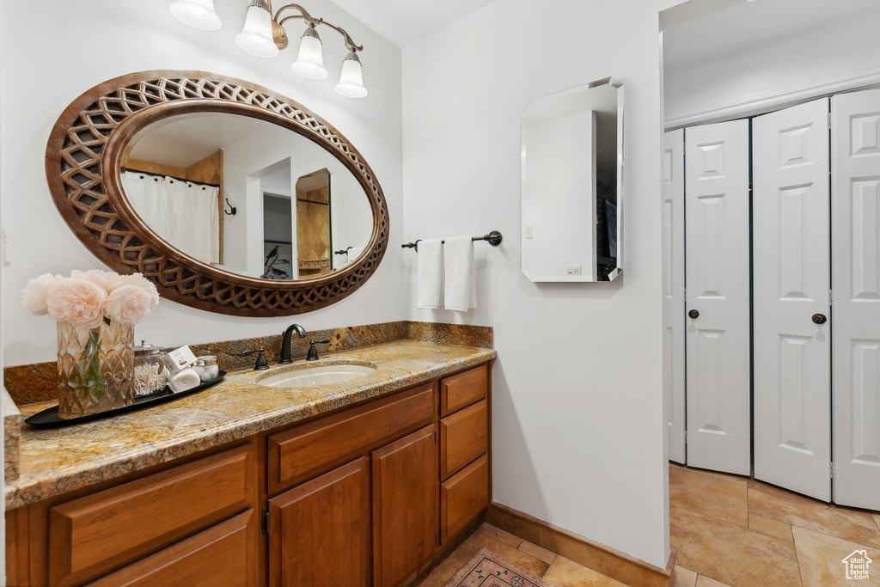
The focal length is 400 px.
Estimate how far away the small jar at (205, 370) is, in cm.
127.4
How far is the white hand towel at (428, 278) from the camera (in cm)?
203.5
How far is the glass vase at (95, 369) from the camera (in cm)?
95.3
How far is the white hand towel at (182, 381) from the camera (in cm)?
116.9
